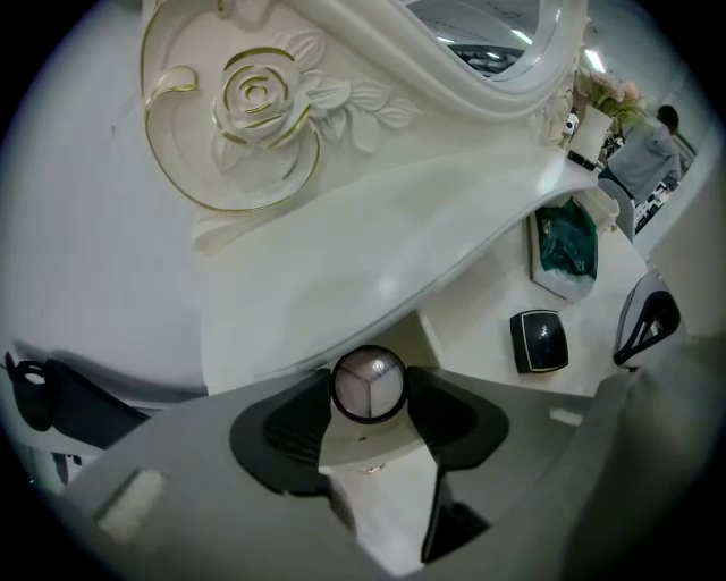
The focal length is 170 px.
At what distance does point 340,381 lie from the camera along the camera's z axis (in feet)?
0.311

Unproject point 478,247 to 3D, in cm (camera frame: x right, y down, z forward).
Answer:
(7.7, -2.6, 10.4)

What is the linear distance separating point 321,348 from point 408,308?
0.053 m

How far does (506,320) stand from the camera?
0.159 m

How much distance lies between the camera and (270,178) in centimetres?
11.3

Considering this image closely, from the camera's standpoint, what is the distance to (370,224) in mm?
129

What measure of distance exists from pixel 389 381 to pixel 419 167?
0.202 m

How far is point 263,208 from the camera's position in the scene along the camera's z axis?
0.128m

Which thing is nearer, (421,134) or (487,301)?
(421,134)

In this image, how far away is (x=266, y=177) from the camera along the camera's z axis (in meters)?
0.110

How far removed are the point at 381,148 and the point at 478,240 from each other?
0.393 feet

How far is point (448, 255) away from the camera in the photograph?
0.103m

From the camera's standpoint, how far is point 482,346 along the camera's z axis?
6.01 inches

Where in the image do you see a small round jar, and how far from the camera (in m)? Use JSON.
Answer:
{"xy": [368, 382], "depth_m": 0.094}

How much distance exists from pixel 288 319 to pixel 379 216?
0.102m

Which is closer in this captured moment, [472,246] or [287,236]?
[472,246]

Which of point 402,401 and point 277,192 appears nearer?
point 402,401

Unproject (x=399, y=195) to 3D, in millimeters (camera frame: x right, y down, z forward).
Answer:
(31, -81, 143)
